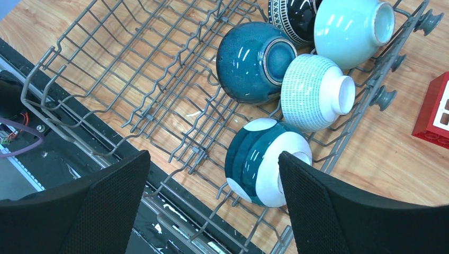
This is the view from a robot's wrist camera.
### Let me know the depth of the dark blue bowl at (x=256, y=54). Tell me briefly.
283 millimetres.

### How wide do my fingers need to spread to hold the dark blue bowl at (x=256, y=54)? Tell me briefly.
Best guess: 95 millimetres.

